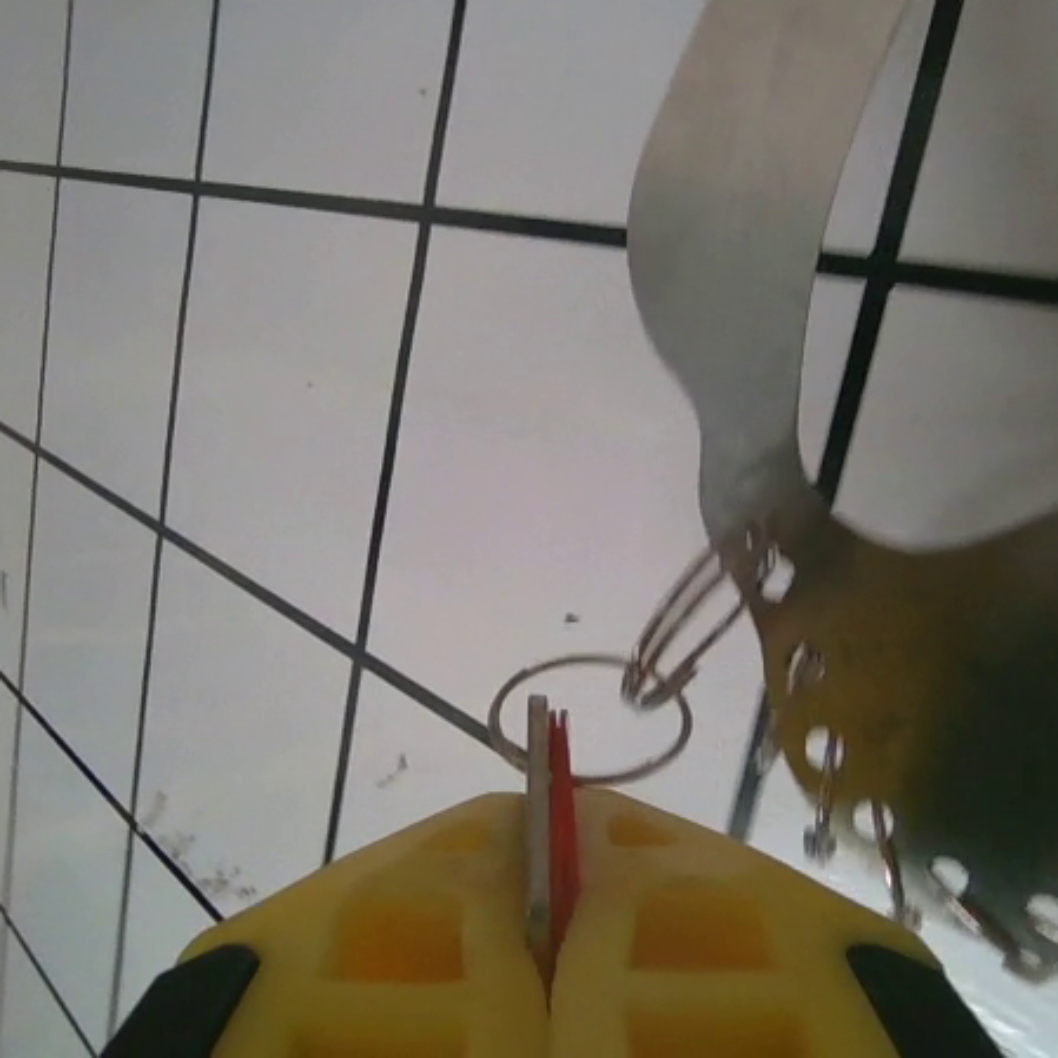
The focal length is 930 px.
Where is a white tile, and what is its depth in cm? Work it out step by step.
Position in the image: (248, 399)
Opposite edges: (254, 576), (310, 212)
Span in pixels = √((310 − 254)² + (576 − 212)²) = 368 px
True span ≈ 9.4 cm
Distance from the camera = focal length × true span / span in pixels = 930 × 9.4 / 368 = 23.8 cm
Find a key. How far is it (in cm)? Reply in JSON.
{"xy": [559, 788], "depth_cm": 7.7}
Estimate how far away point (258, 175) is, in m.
0.239
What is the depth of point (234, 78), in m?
0.245
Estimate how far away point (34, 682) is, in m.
0.355
